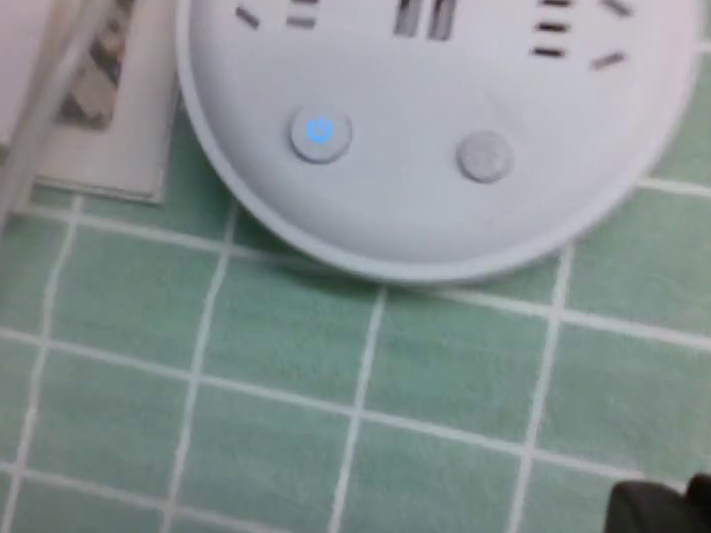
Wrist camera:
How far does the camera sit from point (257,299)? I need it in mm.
267 mm
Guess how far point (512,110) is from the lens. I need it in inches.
9.2 in
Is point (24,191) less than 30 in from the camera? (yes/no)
yes
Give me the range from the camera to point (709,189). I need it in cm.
25.7 cm
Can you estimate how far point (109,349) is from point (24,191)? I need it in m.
0.053 m
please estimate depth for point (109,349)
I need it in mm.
270 mm
